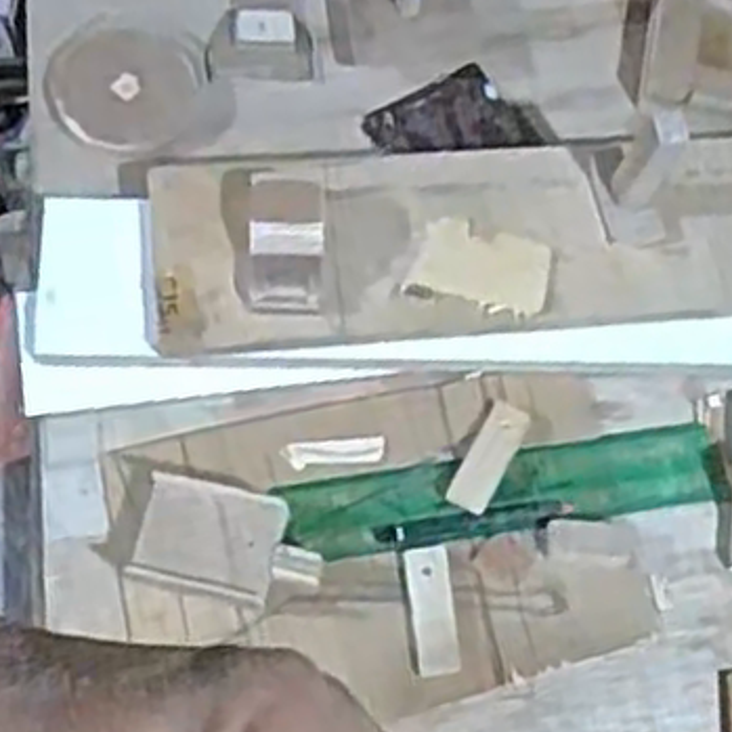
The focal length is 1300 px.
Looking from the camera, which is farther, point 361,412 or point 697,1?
point 697,1

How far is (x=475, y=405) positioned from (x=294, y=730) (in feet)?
1.57

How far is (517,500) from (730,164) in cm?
24.4

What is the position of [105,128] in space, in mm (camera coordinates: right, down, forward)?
(-155, -141, 792)

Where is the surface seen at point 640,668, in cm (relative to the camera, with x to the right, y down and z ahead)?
(14.8, 16.3, 69.3)

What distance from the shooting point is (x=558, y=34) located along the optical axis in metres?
0.86

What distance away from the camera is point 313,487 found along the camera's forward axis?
71.6 centimetres

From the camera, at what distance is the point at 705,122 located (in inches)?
31.98

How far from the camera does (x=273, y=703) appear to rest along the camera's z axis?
27.2cm

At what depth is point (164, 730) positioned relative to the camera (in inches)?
10.63

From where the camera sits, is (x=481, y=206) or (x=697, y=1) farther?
(x=697, y=1)

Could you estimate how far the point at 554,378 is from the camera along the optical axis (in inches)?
29.41

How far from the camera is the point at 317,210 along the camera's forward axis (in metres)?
0.70

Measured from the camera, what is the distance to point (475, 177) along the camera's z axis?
29.74 inches

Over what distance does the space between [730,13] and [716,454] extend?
291 millimetres

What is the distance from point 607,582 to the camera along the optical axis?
0.70 m

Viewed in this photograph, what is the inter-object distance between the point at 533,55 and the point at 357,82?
0.383 ft

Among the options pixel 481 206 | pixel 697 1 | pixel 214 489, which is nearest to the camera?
pixel 214 489

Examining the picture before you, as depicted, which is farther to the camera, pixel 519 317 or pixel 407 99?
pixel 407 99

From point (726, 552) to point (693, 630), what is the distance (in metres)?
0.05

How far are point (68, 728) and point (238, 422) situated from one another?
464 mm

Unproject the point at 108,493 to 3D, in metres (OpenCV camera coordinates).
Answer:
(-0.142, 0.071, 0.729)

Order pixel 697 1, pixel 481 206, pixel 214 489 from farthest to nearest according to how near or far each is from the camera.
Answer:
1. pixel 697 1
2. pixel 481 206
3. pixel 214 489
